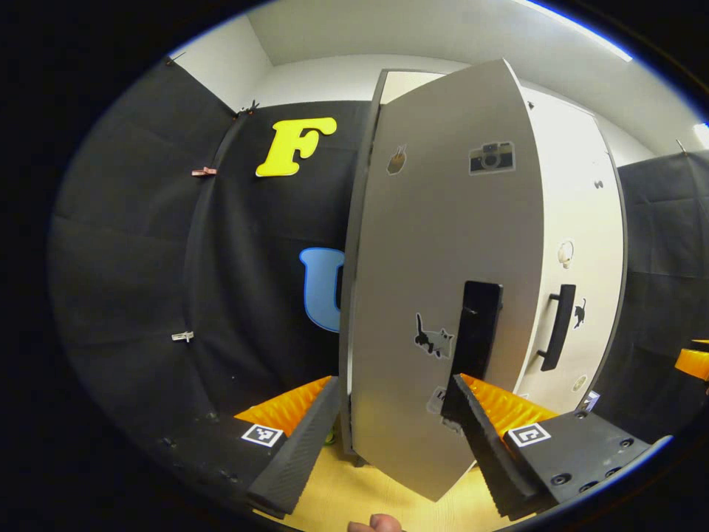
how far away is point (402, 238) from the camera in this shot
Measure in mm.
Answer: 287
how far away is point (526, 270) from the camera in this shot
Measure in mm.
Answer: 146
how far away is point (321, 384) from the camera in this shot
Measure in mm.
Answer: 131
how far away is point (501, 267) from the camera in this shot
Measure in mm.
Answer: 168
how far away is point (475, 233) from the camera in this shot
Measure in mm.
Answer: 194
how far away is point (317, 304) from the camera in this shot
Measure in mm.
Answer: 815
